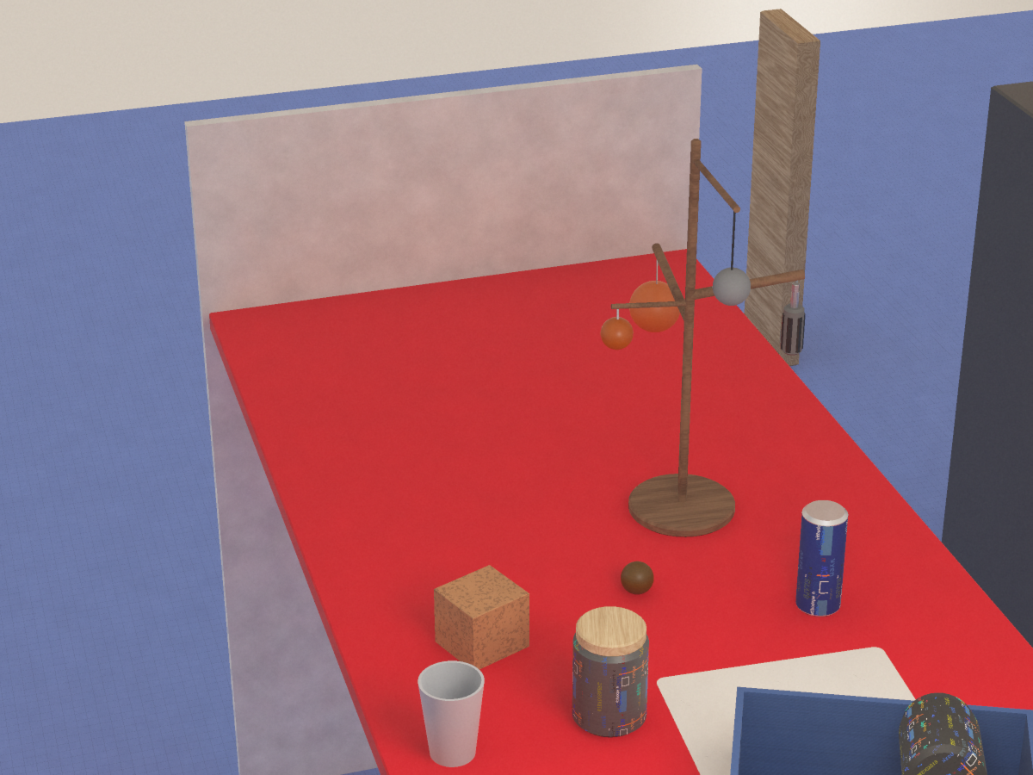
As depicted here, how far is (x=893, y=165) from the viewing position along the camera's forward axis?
6040 millimetres

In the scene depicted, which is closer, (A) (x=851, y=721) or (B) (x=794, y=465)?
(A) (x=851, y=721)

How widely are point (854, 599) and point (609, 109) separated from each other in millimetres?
1006

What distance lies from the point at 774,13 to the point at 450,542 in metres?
2.41

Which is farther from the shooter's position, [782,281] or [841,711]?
[782,281]

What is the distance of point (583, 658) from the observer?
231.1 cm

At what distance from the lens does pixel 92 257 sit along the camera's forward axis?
18.165ft

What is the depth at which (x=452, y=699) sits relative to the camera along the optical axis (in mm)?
2255

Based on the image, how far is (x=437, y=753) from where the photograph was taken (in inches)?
90.72

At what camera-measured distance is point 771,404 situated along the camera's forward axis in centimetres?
299.5

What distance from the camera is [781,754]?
7.407 ft

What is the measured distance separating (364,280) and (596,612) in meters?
1.08

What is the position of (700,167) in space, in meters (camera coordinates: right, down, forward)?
(0.212, -0.253, 2.494)

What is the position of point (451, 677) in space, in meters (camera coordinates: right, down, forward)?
(-0.070, 0.310, 2.319)

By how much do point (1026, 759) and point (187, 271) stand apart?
3.62 metres

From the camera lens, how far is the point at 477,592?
8.087 feet

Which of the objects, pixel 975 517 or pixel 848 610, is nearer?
pixel 848 610
